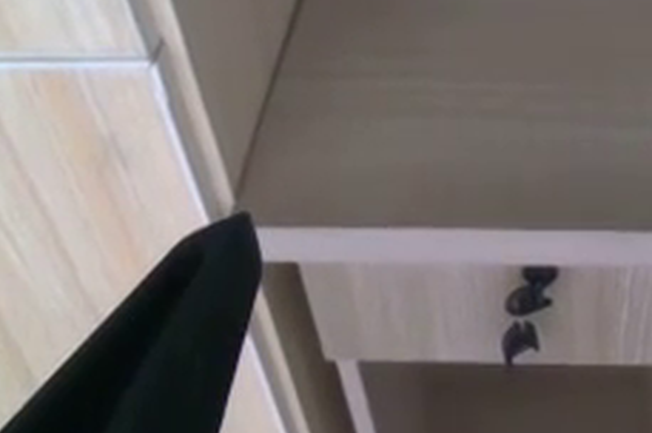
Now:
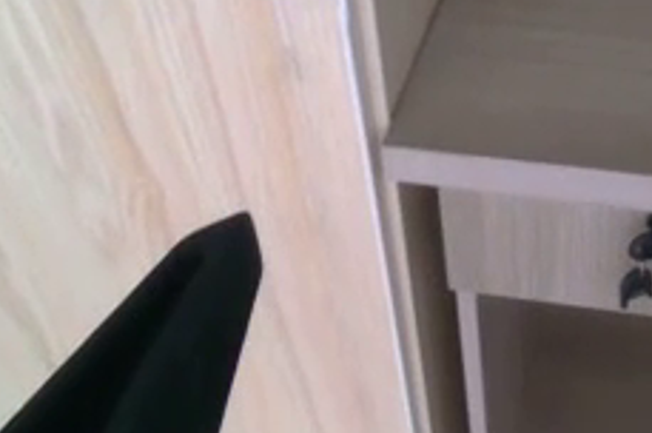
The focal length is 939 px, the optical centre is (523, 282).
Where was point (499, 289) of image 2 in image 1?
[380, 354]
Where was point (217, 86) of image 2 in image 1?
[34, 183]
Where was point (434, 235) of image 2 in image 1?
[300, 310]
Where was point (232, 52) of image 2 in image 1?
[43, 146]
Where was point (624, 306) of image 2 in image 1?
[510, 359]
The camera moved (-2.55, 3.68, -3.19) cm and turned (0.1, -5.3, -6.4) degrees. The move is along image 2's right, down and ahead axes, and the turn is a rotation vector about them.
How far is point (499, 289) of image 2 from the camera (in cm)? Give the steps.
Match in image 1: (380, 354)
Lens distortion: small
Without the rotation = (380, 354) rotated by (-0.1, 5.3, 6.4) degrees = (461, 344)
Disparity in y = 344 - 289 = 55 px
Pixels from centre = 344 - 282 = 62 px
Depth = (focal length * move down - pixels from centre * move ahead) / disparity = (939 * 3.68 - 62 * (-3.19)) / 55 = (3455.52 - (-197.78)) / 55 = 3653.3 / 55 = 66.4 cm
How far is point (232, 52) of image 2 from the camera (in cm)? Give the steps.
Match in image 1: (43, 146)
Lens distortion: small
Without the rotation = (43, 146) rotated by (-0.1, 5.3, 6.4) degrees = (165, 107)
Disparity in x = 165 - 232 = -67 px
Pixels from centre = 165 - 523 = -358 px
Depth = (focal length * move right - pixels from centre * move ahead) / disparity = (939 * (-2.55) - (-358) * (-3.19)) / (-67) = (-2394.45 - 1142.02) / (-67) = -3536.47 / (-67) = 52.8 cm
